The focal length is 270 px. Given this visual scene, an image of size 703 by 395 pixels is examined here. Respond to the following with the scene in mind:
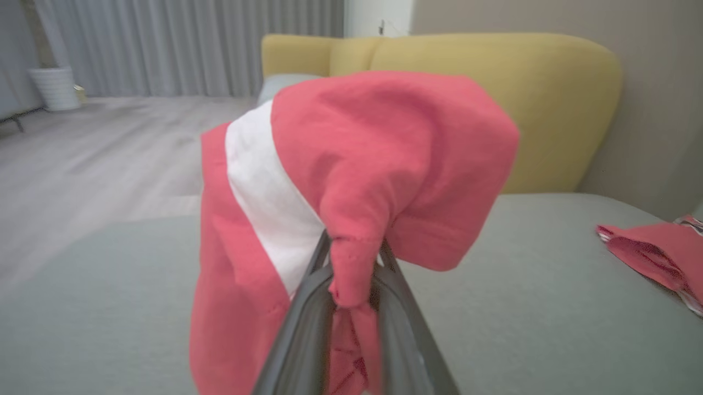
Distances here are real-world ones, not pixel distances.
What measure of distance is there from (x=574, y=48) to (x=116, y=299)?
898 mm

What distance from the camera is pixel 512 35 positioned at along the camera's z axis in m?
0.67

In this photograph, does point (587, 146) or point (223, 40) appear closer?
point (587, 146)

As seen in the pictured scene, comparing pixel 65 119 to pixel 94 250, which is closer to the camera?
pixel 94 250

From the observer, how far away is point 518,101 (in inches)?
23.49

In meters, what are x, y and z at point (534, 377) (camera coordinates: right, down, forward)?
(0.158, 0.146, 0.226)

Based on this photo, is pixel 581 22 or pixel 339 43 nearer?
pixel 581 22

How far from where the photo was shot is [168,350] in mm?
229

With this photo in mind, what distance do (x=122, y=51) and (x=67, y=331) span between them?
12.998 ft

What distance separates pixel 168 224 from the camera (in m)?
0.40

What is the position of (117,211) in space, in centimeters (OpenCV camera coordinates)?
(-95.4, 0.8, 105.8)

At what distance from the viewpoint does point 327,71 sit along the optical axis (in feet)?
8.50

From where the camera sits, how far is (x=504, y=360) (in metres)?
0.24

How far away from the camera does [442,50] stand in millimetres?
879

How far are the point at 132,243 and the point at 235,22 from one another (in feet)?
11.81

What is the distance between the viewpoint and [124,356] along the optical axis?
22.2 cm

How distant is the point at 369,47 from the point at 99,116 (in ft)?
7.93

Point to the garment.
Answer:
[384,158]
